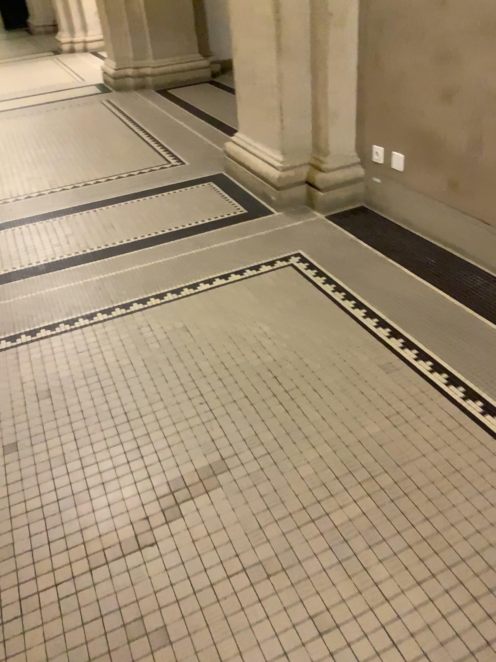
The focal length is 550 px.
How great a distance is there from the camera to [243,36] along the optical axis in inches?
119

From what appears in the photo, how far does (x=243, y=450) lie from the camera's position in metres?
1.68

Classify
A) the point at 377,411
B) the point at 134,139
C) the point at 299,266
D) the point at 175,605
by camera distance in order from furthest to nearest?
the point at 134,139
the point at 299,266
the point at 377,411
the point at 175,605

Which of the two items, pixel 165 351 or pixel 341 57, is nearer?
pixel 165 351

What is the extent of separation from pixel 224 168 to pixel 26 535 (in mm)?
2931

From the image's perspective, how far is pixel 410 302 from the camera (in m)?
2.27

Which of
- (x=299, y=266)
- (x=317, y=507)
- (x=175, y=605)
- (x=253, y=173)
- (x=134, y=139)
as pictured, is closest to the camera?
(x=175, y=605)

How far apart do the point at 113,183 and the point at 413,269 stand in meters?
2.26

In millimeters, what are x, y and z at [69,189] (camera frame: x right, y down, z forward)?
(-1227, -935, 3818)

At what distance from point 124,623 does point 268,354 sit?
1.05 metres

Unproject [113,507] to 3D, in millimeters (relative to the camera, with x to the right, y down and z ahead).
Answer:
(-374, 513, 1545)

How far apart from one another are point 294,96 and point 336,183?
0.51 metres

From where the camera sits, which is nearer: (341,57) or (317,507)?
(317,507)

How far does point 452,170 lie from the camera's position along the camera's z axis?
2426 millimetres

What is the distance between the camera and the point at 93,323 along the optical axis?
235 cm

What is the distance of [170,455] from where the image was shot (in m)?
1.69

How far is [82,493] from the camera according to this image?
1.59m

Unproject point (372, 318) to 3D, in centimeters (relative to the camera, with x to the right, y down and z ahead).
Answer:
(50, -2, 219)

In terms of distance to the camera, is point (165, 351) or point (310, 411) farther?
point (165, 351)

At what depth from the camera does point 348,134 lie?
9.66 ft

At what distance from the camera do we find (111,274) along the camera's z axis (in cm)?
271

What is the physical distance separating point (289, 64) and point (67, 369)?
1957 mm

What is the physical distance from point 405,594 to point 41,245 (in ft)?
8.44
